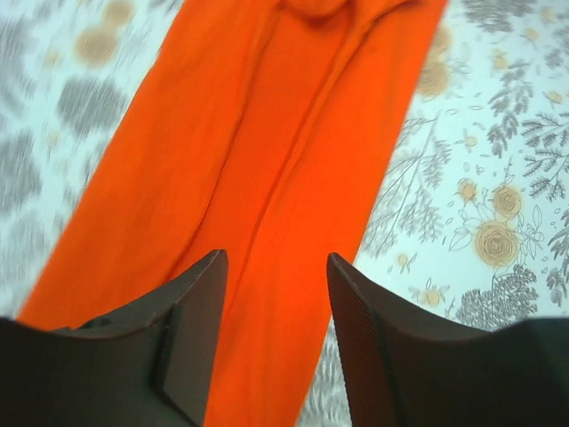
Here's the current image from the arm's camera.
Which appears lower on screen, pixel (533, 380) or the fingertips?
pixel (533, 380)
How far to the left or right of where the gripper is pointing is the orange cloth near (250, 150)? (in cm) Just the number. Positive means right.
-2.4
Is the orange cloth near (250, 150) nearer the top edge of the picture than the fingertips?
yes
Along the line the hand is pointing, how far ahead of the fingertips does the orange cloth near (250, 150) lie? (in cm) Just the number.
16.3
